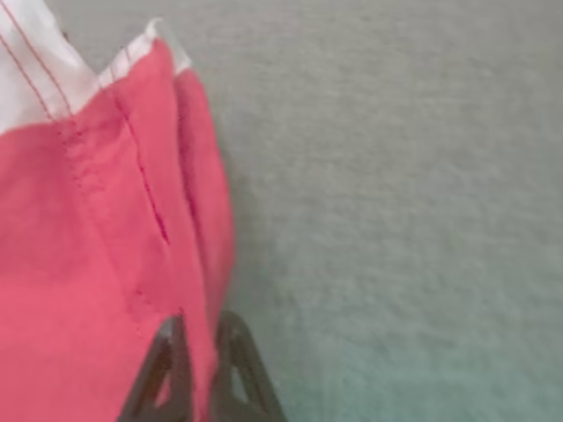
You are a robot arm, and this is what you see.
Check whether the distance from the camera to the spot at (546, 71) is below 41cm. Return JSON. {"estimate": true}
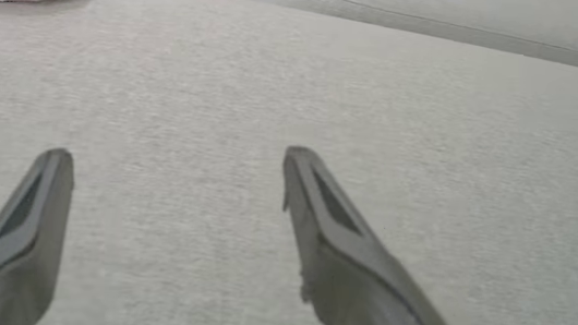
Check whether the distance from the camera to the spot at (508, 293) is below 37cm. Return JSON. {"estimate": true}
